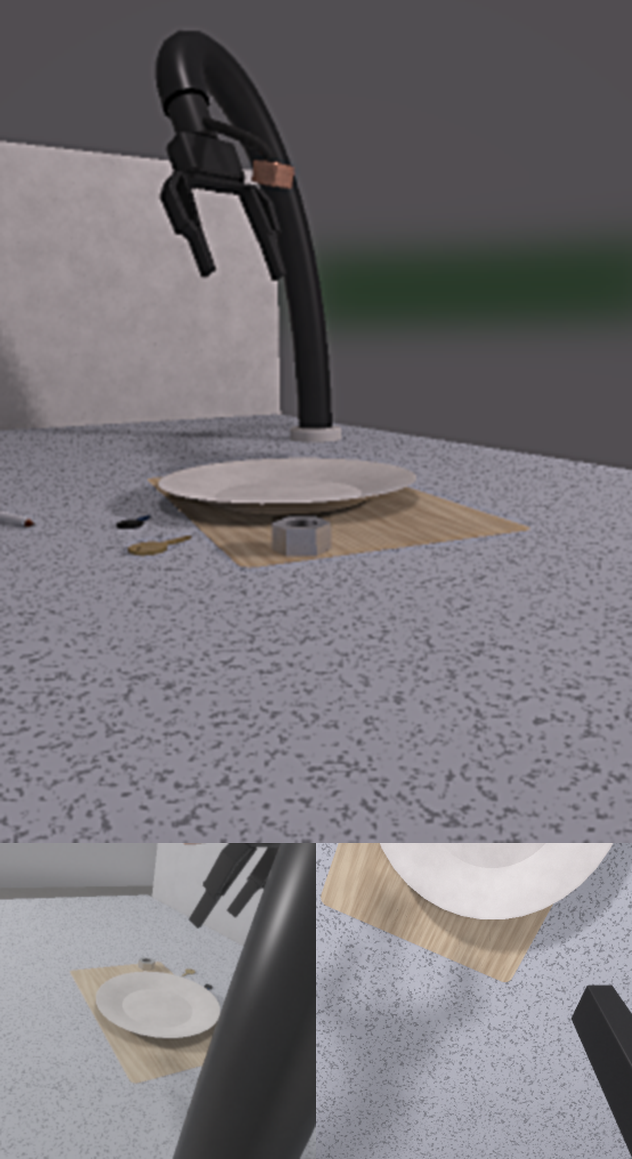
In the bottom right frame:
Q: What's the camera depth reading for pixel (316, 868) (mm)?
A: 280 mm
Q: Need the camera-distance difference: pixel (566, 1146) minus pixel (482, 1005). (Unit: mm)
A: 121 mm
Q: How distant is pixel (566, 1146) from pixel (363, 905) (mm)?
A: 458 mm
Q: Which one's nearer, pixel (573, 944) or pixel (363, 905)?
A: Pixel (363, 905)
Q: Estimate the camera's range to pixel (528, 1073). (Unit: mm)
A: 434 mm
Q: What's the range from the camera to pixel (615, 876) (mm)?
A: 319 mm
